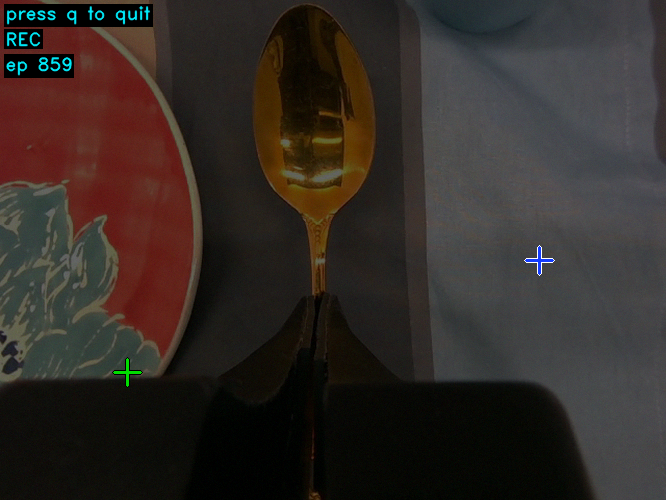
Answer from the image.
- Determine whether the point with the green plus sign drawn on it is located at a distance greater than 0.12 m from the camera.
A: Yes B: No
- A
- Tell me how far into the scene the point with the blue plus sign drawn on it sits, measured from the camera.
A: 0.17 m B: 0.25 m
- A
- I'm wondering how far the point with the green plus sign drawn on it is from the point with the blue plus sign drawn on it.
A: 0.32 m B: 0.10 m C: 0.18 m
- C
